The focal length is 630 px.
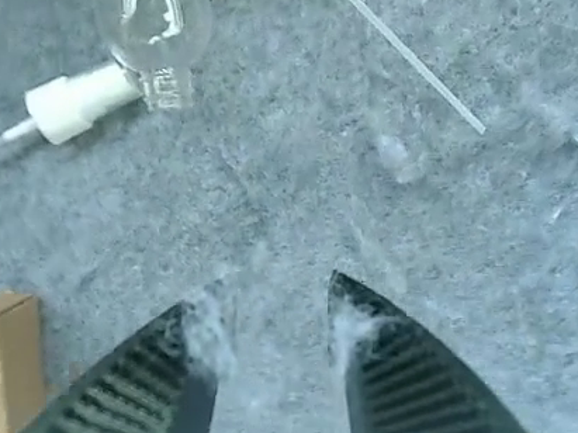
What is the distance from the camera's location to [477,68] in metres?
0.247

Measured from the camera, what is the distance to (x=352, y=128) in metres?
0.255

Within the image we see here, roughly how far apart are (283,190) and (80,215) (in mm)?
88

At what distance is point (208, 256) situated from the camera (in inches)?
10.53

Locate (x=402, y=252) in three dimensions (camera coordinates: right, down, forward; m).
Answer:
(0.046, 0.015, 0.260)

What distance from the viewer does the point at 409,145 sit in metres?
0.254

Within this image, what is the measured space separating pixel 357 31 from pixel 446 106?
0.149 ft

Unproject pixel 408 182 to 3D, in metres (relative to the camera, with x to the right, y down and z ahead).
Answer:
(0.048, -0.014, 0.256)

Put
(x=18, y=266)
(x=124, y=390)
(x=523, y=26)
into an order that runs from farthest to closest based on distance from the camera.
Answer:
(x=18, y=266), (x=523, y=26), (x=124, y=390)

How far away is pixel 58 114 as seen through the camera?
9.83 inches

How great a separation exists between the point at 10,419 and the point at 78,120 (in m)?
0.124

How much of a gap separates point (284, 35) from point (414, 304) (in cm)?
12.1

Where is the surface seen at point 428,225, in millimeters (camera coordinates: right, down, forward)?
(56, 4, 258)

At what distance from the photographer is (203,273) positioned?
269mm

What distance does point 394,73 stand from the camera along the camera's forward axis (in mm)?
250

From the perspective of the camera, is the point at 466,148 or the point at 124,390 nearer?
the point at 124,390

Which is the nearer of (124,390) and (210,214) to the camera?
(124,390)

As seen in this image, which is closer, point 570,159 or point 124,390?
point 124,390

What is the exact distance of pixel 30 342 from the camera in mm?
269

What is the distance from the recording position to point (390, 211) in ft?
0.847

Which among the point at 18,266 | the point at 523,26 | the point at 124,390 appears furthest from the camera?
the point at 18,266

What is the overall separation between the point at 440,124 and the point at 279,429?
145 mm

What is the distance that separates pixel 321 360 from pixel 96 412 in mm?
184
